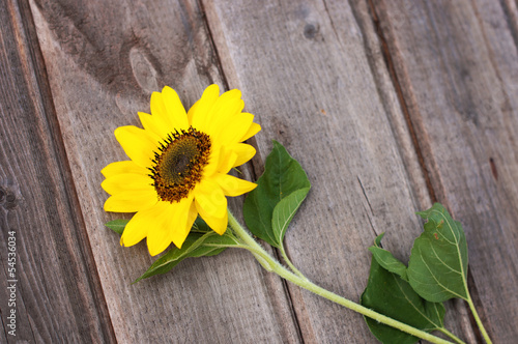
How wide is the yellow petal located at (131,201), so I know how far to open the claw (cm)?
1.3 cm.

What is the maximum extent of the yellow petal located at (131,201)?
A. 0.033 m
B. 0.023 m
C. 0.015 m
A

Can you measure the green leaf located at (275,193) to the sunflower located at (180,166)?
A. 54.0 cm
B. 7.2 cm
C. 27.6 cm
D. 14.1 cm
B

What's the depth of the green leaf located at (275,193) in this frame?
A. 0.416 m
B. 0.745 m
A

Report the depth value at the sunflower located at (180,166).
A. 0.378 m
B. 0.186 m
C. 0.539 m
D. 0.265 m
A

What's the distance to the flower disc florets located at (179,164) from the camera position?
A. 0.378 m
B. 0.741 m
A

